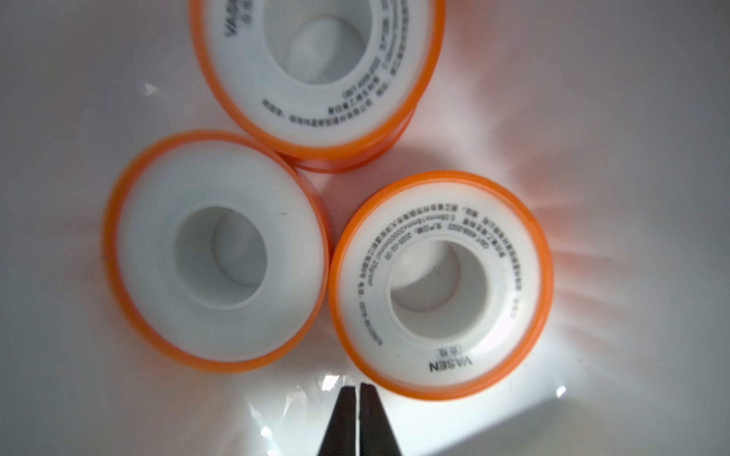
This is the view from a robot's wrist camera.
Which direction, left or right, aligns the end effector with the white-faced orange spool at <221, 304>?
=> Left.
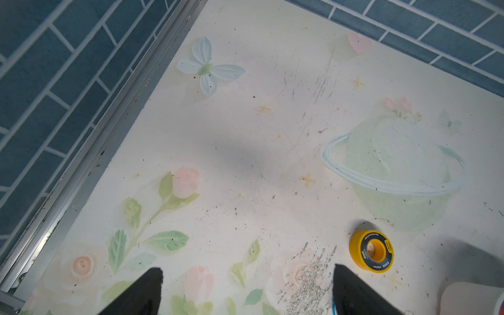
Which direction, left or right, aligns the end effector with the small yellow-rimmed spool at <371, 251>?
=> Right.
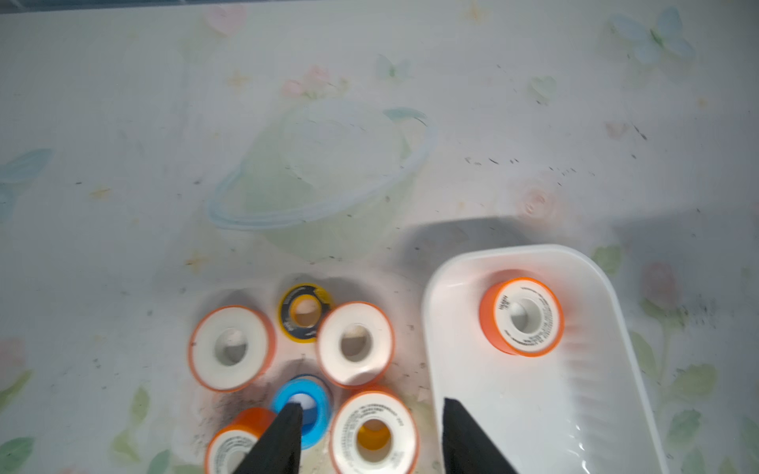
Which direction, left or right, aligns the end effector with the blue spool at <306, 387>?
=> Left.
